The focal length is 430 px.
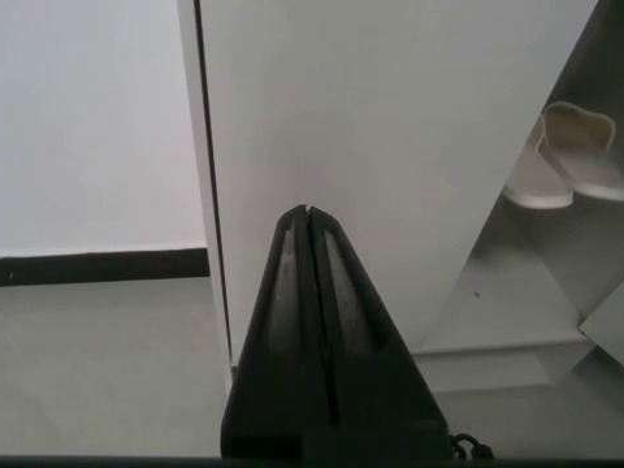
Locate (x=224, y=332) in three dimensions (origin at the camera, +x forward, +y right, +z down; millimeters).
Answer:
(437, -92, 102)

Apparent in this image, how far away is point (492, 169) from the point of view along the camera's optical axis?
1.171 feet

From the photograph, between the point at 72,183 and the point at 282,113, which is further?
the point at 72,183

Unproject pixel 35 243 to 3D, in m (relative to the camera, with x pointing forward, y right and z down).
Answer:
(0.698, -0.480, 0.017)

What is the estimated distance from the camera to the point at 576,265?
652 mm

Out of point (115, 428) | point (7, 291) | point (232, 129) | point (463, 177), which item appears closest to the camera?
point (232, 129)

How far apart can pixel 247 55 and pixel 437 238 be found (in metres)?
0.243

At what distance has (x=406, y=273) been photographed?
17.05 inches

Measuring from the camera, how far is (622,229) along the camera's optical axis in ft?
1.883

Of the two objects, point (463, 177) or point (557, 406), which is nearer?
point (463, 177)

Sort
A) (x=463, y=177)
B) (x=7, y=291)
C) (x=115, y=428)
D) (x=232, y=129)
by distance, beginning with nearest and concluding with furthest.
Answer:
1. (x=232, y=129)
2. (x=463, y=177)
3. (x=115, y=428)
4. (x=7, y=291)

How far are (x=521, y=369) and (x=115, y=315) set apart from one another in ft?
2.258

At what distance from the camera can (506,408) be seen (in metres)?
0.684

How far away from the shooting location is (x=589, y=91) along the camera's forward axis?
0.619 metres

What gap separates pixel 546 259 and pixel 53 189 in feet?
2.579

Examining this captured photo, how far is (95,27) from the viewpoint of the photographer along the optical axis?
1.611 feet

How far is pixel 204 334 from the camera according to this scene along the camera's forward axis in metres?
0.715

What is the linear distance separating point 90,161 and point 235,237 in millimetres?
389

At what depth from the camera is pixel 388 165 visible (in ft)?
1.088

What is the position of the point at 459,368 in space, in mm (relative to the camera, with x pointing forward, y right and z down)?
(693, 231, 212)

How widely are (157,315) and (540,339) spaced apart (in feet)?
1.958

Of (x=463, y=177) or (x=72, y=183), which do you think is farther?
(x=72, y=183)

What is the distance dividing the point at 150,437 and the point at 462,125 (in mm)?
577
